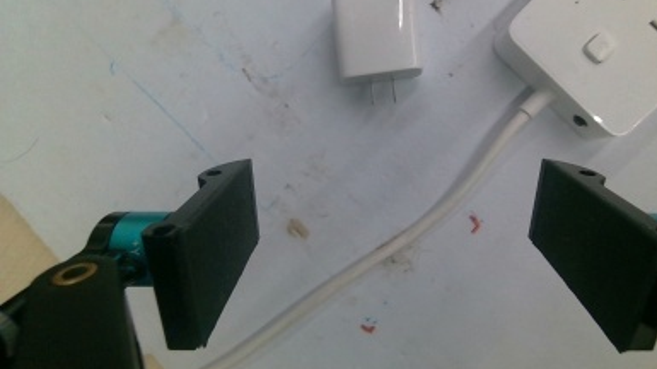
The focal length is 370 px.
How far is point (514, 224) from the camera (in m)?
0.227
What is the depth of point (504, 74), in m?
0.223
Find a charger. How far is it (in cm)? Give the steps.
Pixel: (377, 29)
Endpoints: (335, 37), (416, 28)
Size in pixels = √((416 - 335)² + (37 - 28)²) = 81 px
Physical size ≈ 4.4 cm
Depth = focal length × physical size / size in pixels = 370 × 4.4 / 81 = 20.1 cm
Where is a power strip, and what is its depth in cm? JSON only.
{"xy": [637, 45], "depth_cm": 18.8}
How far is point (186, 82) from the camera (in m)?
0.241
